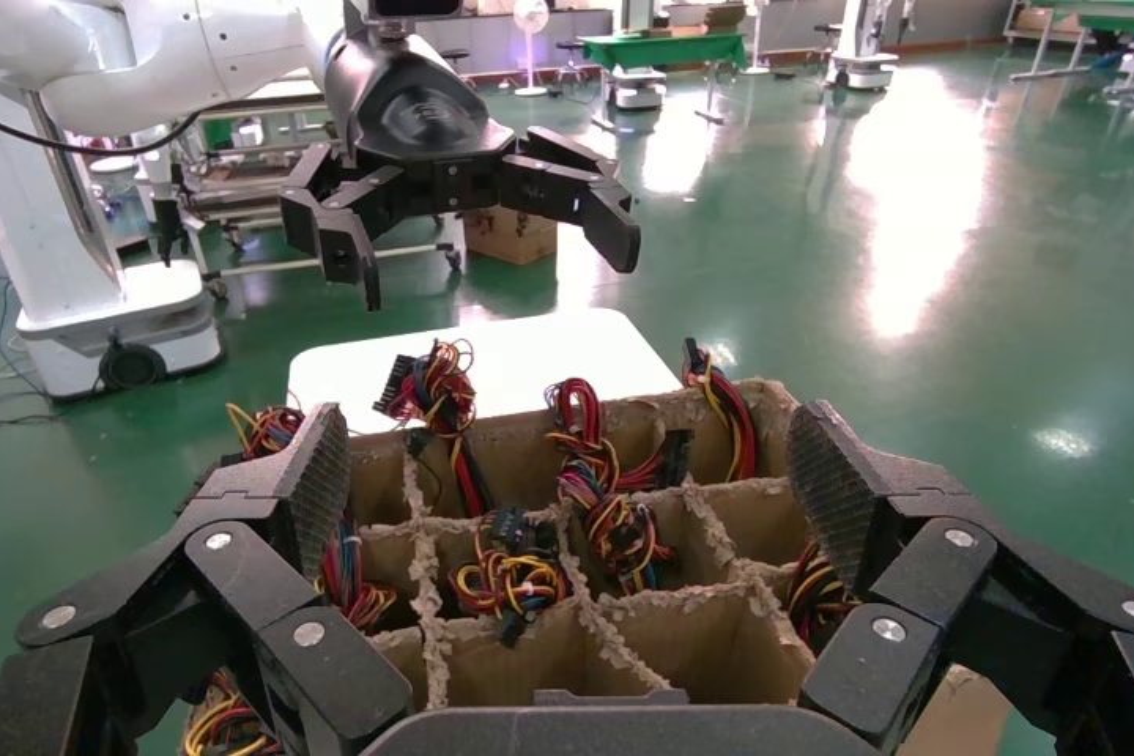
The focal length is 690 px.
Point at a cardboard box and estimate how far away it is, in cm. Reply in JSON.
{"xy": [507, 235], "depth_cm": 313.5}
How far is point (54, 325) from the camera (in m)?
2.18
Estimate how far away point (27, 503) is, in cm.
194.3
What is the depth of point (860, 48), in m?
6.63
